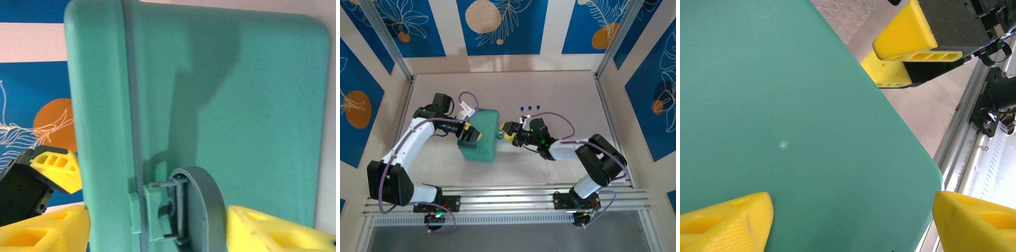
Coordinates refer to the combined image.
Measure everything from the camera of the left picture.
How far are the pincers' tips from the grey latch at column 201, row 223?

2.0 centimeters

